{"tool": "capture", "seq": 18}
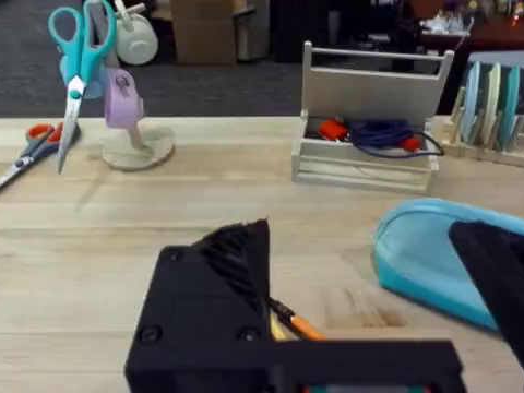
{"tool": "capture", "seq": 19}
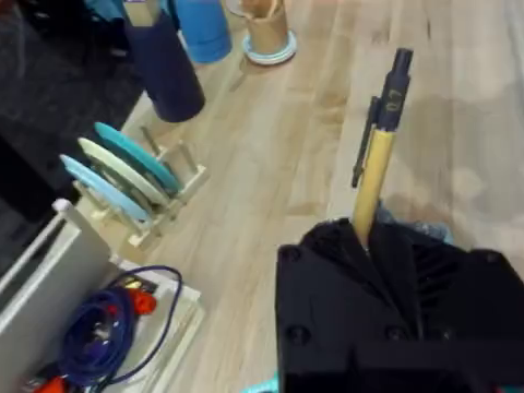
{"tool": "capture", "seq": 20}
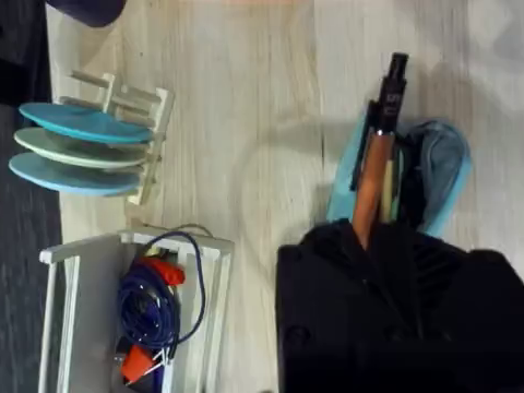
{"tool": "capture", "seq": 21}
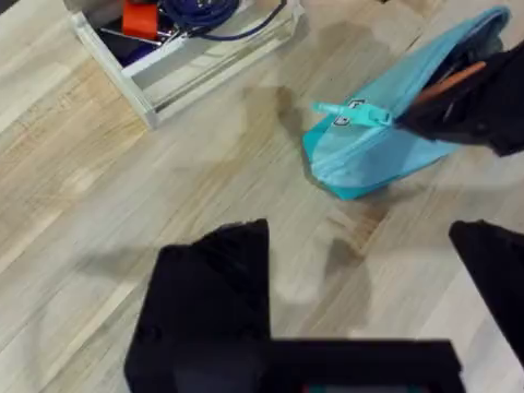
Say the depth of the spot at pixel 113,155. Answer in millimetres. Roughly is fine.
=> Depth: 369 millimetres.
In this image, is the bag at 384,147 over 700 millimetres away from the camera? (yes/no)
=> no
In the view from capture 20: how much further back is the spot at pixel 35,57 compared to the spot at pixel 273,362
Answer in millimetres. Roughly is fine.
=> Depth difference is 1064 millimetres.
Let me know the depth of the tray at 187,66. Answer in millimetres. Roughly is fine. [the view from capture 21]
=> Approximately 387 millimetres.
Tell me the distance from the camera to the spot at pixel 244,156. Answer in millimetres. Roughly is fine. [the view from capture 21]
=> Depth: 386 millimetres.
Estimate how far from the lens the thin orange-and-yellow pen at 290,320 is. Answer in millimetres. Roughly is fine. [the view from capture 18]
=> 363 millimetres, roughly.
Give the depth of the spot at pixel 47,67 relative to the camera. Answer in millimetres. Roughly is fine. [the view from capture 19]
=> The camera is 2276 millimetres from the spot at pixel 47,67.
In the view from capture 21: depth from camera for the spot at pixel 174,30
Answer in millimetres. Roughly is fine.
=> 365 millimetres from the camera.
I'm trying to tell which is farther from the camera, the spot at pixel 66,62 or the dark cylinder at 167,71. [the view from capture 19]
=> The spot at pixel 66,62 is further away.
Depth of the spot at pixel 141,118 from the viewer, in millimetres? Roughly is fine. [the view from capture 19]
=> Maybe 592 millimetres.
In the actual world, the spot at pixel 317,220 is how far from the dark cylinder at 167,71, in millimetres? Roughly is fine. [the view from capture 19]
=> Roughly 272 millimetres.
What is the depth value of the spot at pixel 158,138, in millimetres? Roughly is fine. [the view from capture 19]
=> It's about 561 millimetres away.
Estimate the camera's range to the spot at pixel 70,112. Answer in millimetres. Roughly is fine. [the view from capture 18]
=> The spot at pixel 70,112 sits about 458 millimetres away.
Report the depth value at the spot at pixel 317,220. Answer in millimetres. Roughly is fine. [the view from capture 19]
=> 449 millimetres from the camera.
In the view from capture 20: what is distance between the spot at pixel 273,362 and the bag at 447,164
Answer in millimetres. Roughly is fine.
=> Roughly 259 millimetres in a straight line.
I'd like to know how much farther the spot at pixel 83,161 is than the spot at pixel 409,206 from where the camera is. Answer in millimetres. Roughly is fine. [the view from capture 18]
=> The spot at pixel 83,161 is farther by 225 millimetres.
